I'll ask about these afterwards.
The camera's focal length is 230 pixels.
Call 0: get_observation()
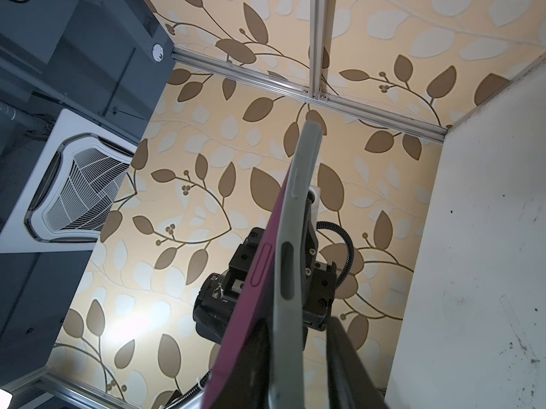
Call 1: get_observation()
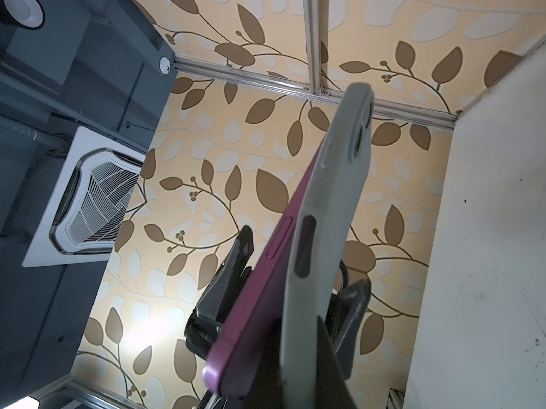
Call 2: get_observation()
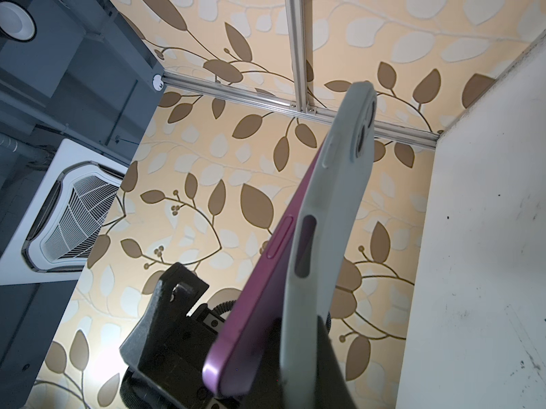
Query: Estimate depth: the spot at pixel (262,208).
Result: It's about 732 millimeters away.
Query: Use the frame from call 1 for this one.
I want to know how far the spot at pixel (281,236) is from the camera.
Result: It's roughly 88 millimeters from the lens.
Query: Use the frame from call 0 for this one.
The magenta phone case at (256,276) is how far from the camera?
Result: Roughly 91 millimeters from the viewpoint.
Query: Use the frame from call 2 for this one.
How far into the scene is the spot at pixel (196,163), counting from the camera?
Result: The depth is 807 millimeters.
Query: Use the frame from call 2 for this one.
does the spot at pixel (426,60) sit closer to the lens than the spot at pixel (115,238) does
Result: Yes.
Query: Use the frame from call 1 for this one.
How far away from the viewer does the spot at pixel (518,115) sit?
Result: Approximately 352 millimeters.
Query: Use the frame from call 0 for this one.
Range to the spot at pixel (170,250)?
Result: That's 773 millimeters.
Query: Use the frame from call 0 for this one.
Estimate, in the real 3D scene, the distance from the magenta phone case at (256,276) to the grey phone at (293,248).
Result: About 19 millimeters apart.
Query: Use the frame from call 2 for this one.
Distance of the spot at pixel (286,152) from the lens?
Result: I'd estimate 759 millimeters.
